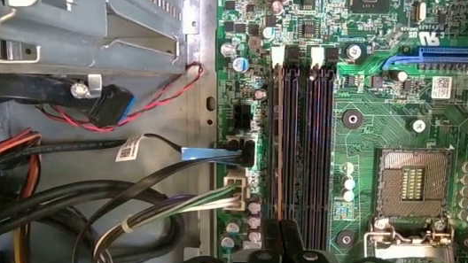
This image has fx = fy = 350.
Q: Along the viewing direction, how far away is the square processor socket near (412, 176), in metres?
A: About 0.210 metres from the camera.
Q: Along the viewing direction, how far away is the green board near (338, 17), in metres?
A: About 0.199 metres from the camera.
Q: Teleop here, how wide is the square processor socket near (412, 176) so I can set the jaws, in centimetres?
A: The square processor socket near (412, 176): about 4.2 centimetres.
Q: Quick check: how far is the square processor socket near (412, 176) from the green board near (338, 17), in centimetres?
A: Around 10.4 centimetres.
